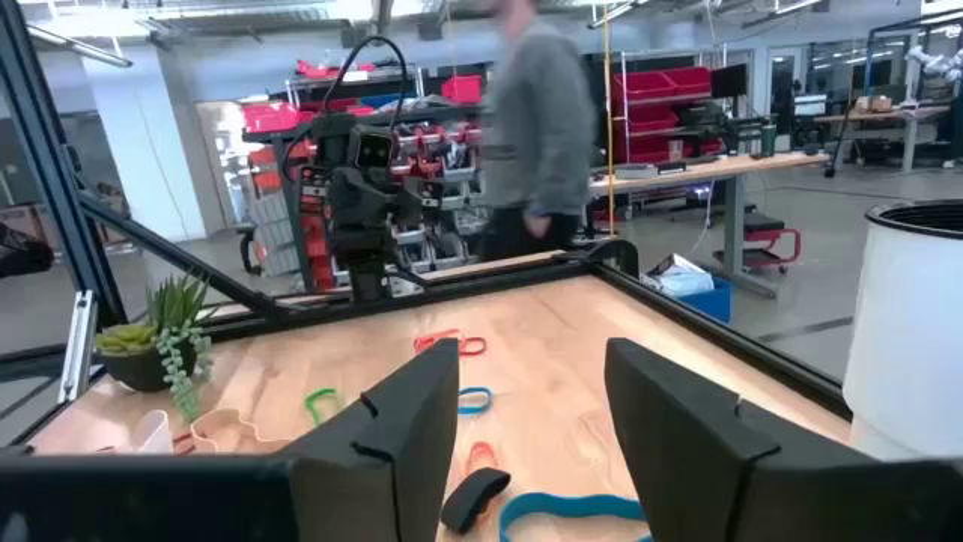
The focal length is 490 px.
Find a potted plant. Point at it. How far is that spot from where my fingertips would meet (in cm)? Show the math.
Where the fingertips would meet: pixel (531, 356), depth ~ 10.9 cm
Potted plant: pixel (152, 354), depth ~ 54.3 cm
Forward = object depth - fingertip depth = 54.3 - 10.9 = 43.4 cm
Right of the fingertips ~ -38.3 cm
Down from the fingertips ~ 7.2 cm
Total distance = sqrt(forward**2 + right**2 + down**2) = sqrt(43.4**2 + (-38.3)**2 + 7.2**2) = 58.3 cm
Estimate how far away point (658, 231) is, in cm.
396.0
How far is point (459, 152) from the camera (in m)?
2.194
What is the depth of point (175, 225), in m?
4.765
